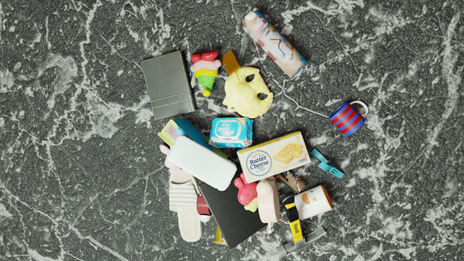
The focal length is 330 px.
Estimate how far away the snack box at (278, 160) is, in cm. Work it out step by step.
Endpoints: (241, 168), (306, 147)
Physical size ~ 21.2 cm
Apparent size = sqrt((306 - 241)**2 + (168 - 147)**2) = 68 px
Depth = focal length * physical size / apparent size = 330 * 21.2 / 68 = 102.9 cm
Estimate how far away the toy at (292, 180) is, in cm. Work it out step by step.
Endpoints: (277, 174), (302, 191)
Physical size ~ 9.7 cm
Apparent size = sqrt((302 - 277)**2 + (191 - 174)**2) = 30 px
Depth = focal length * physical size / apparent size = 330 * 9.7 / 30 = 106.7 cm
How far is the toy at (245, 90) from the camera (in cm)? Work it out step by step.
Endpoints: (250, 66), (250, 118)
Physical size ~ 16.4 cm
Apparent size = 118 - 66 = 52 px
Depth = focal length * physical size / apparent size = 330 * 16.4 / 52 = 104.1 cm
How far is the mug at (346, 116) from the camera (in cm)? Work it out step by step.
Endpoints: (337, 128), (364, 103)
Physical size ~ 11.1 cm
Apparent size = sqrt((364 - 337)**2 + (128 - 103)**2) = 37 px
Depth = focal length * physical size / apparent size = 330 * 11.1 / 37 = 99.0 cm
